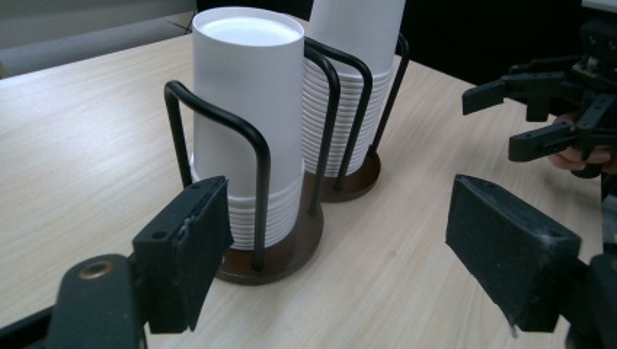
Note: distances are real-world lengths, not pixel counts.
Work out how far the spot at column 160, row 25 is from the spot at column 483, row 310. Reply in plain English.
2379 mm or so.

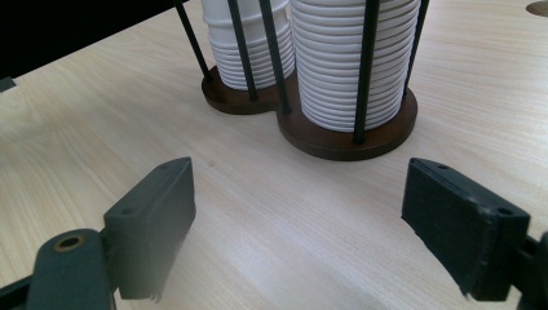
Work out how far the spot at column 191, row 283 is from the spot at column 323, row 209. Reply in plain English.
86 mm or so.

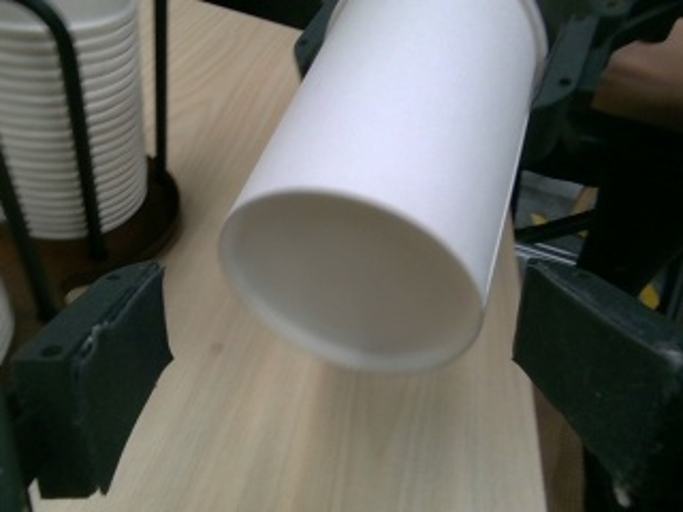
Work out how far the spot at column 451, row 84 is from the spot at column 368, row 438. Reply in plain English.
149 mm or so.

